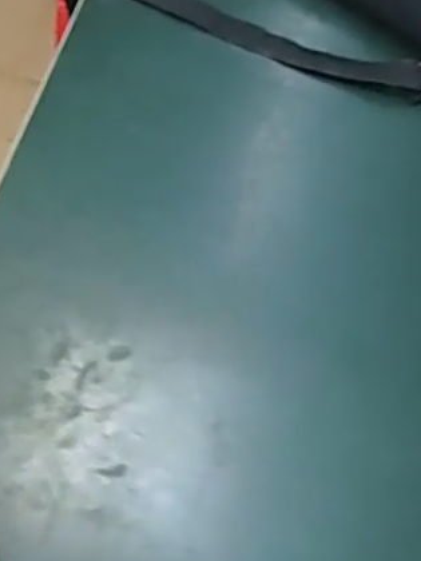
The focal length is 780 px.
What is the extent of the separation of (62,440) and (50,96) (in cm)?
27.2

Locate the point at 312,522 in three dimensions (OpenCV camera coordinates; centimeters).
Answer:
(6.4, 15.0, 52.1)

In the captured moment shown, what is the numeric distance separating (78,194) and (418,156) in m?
0.28

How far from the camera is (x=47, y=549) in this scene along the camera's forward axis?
51.0cm

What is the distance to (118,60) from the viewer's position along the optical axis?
636mm

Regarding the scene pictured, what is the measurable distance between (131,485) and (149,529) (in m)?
0.03

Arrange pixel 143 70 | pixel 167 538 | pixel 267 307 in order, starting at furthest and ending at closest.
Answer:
pixel 143 70 → pixel 267 307 → pixel 167 538

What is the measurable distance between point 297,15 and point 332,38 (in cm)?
3.7

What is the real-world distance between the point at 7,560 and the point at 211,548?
12.6 cm

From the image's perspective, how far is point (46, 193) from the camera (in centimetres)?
59.8

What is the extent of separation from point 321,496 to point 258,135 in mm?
273

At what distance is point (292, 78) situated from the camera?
646mm

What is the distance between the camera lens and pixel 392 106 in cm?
63.8

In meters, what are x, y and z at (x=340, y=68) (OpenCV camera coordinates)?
(0.111, -0.180, 0.648)

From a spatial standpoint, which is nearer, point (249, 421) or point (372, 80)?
point (249, 421)

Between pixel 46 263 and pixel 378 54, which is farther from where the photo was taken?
pixel 378 54

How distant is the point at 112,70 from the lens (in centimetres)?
63.3

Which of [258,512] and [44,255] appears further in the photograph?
[44,255]

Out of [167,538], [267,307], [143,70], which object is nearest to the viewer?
[167,538]

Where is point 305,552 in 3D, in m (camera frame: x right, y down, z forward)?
(0.058, 0.166, 0.516)

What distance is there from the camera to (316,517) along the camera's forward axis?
0.52m

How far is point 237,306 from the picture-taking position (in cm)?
57.1

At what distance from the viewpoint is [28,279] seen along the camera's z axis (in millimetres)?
576
